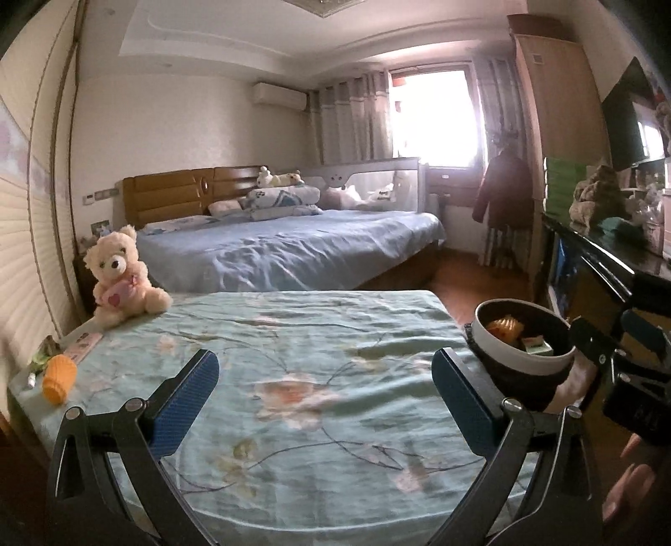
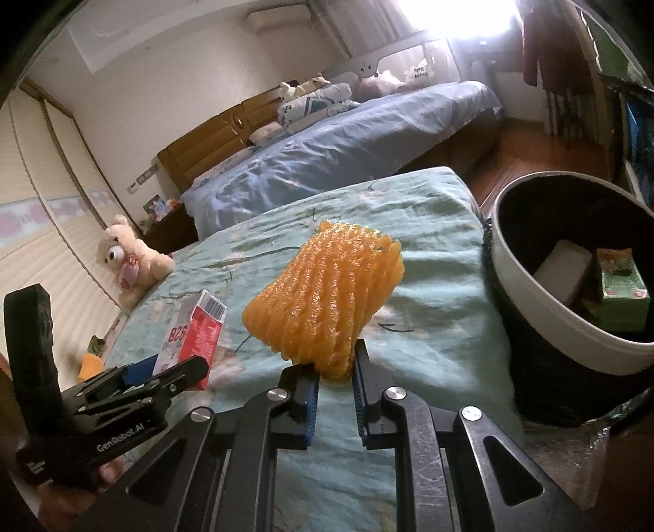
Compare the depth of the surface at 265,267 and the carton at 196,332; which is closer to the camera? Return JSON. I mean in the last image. {"result": "carton at 196,332"}
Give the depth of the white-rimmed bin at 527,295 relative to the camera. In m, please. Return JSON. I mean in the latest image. {"result_m": 0.113}
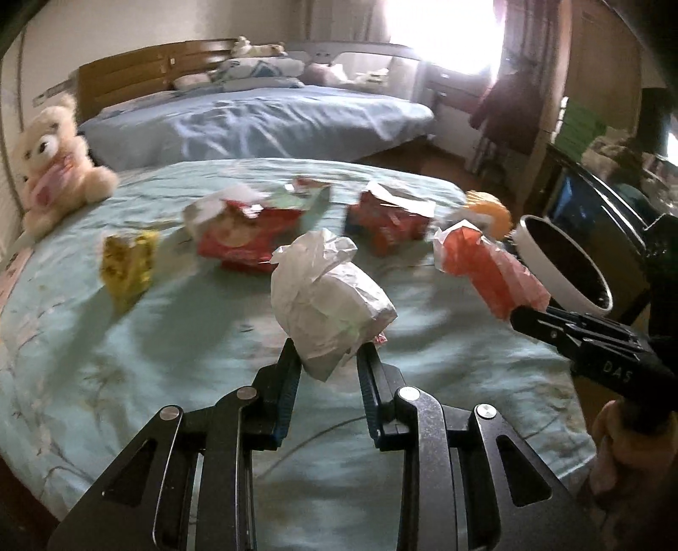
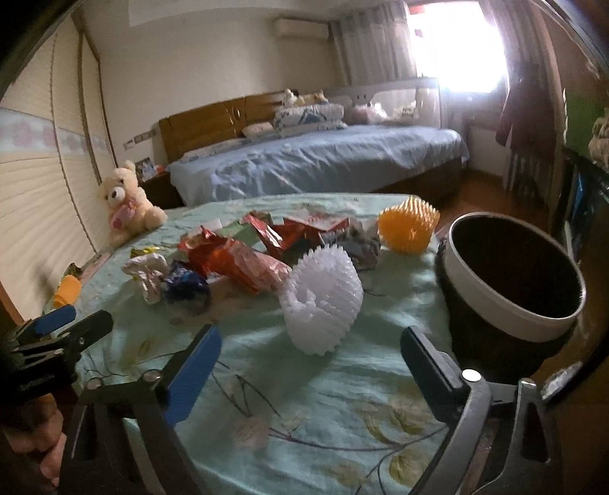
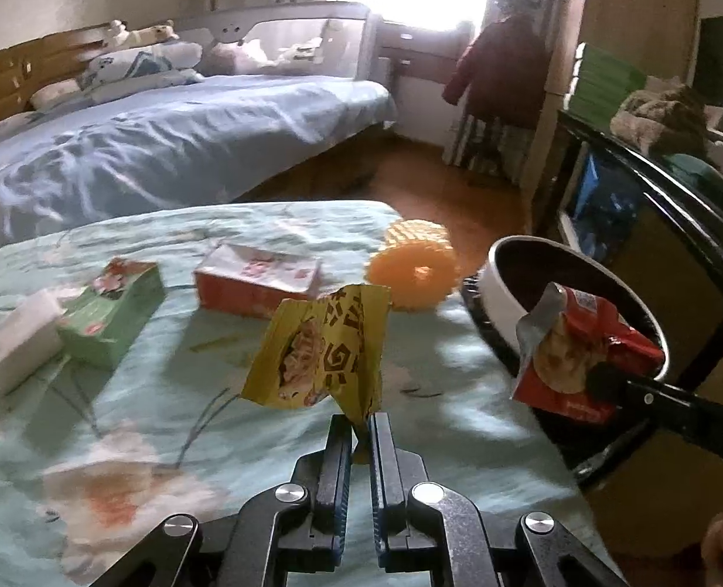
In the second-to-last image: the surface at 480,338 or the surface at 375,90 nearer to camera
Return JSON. {"result": "surface at 480,338"}
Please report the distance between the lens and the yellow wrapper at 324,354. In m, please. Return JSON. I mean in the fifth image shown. {"result_m": 0.114}
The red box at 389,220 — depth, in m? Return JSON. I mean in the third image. {"result_m": 0.224}
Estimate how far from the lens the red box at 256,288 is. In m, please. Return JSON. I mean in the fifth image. {"result_m": 0.239}
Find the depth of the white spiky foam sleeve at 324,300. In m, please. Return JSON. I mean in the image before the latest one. {"result_m": 0.164}
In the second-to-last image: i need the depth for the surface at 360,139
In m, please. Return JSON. {"result_m": 0.876}
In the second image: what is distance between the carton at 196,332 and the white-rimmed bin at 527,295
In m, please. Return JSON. {"result_m": 0.239}
